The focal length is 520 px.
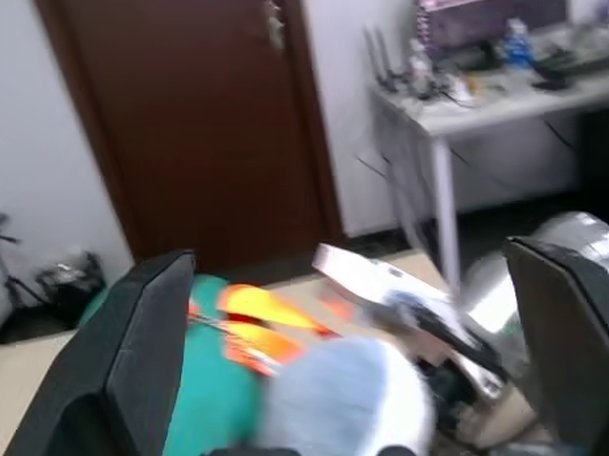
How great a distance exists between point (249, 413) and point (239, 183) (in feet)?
6.758

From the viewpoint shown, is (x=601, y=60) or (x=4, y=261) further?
(x=4, y=261)

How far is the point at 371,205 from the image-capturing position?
231.3 centimetres

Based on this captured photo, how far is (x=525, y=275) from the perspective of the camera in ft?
0.363

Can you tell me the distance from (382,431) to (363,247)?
7.032 feet

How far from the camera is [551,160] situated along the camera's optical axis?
2188mm

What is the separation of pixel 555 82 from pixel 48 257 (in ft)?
6.672

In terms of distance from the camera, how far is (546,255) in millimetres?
103

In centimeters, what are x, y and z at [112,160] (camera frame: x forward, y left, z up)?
(211.8, 77.1, 27.1)

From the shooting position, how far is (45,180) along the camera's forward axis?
6.896 feet

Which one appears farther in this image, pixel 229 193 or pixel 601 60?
pixel 229 193

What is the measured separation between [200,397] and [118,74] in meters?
2.020

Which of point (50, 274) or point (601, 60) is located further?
point (50, 274)

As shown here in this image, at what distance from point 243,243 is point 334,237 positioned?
411 mm

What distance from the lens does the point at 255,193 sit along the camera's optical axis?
2265 millimetres

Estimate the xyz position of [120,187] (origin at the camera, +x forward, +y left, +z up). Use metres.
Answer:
(2.151, 0.751, 0.167)

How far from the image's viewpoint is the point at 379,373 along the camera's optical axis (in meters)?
0.194

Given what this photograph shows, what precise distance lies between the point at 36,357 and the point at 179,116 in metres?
1.553

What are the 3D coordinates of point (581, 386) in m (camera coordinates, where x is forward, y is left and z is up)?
(0.086, -0.047, -0.027)

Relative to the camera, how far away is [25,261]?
222.0 cm

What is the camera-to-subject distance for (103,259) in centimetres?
226.6
